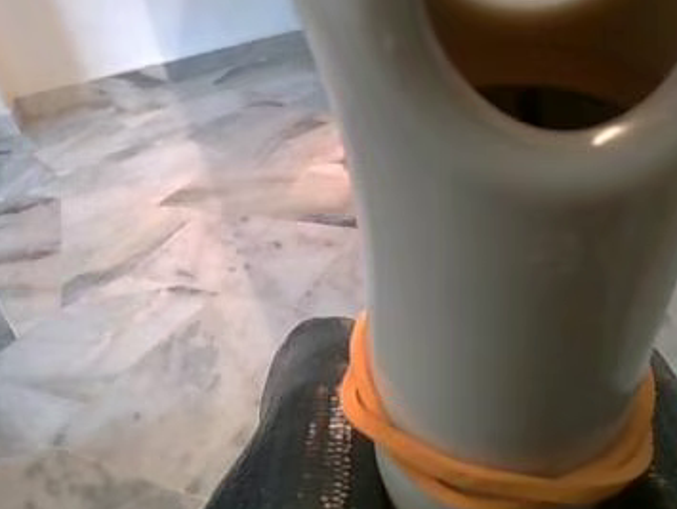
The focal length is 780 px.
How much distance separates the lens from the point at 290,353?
9.6 cm

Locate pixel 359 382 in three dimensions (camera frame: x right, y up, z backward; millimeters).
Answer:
(2, -11, -64)

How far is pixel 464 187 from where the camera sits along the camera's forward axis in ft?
0.22

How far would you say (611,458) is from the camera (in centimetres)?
6.0

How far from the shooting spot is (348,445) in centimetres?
6.8

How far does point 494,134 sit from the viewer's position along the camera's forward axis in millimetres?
65

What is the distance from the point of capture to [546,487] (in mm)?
59

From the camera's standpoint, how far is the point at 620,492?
0.07m

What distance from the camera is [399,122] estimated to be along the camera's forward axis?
67 millimetres

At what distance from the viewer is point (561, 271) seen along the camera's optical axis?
7.0 centimetres
